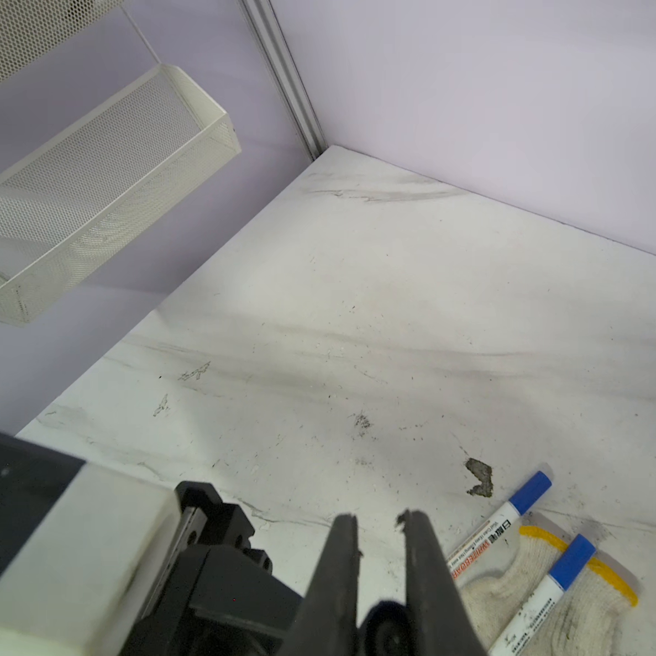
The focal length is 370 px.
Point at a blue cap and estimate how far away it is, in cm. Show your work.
Pixel: (580, 551)
Edge pixels: (557, 582), (588, 540)
Size in the image = √((588 - 557)² + (582 - 540)²) = 52 px
Physical size ≈ 3.4 cm
Distance from the camera = focal length · physical size / size in the image = 370 · 3.4 / 52 = 24.2 cm
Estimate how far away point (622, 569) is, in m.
0.257
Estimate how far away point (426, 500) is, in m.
0.319
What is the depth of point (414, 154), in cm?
53.8
